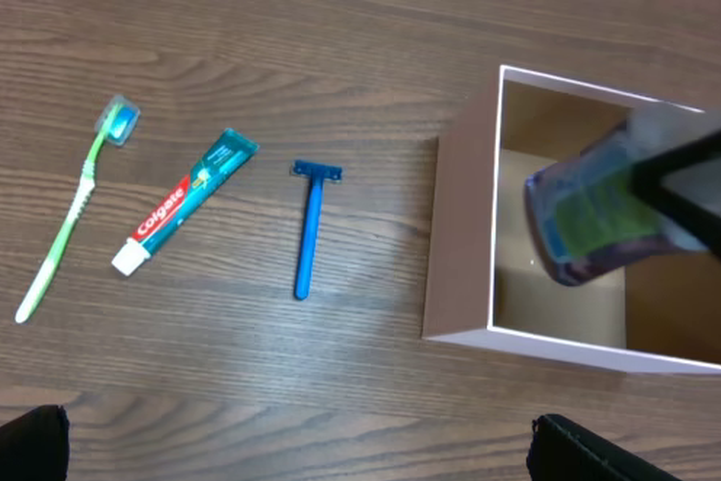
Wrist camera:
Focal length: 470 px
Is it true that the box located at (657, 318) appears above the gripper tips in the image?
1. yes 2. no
1

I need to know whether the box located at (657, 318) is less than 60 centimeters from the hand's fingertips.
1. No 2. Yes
2

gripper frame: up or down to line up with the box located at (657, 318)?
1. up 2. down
2

